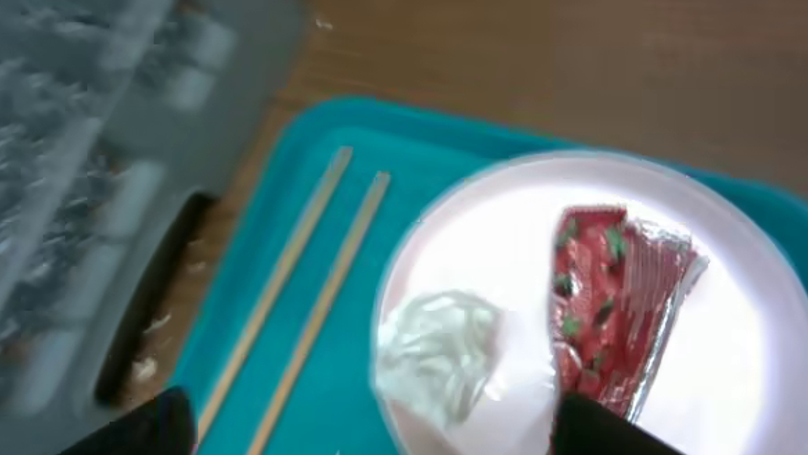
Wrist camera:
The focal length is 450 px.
axial distance tip to the crumpled tissue at [438, 353]: 11.8 centimetres.
fingertip offset to the large white plate at [735, 415]: 15.3 centimetres right, 7.1 centimetres down, 7.0 centimetres forward.
fingertips → the red wrapper at [613, 312]: 15.6 centimetres.
hand lateral shift for the crumpled tissue at [438, 353]: 3.4 centimetres right.
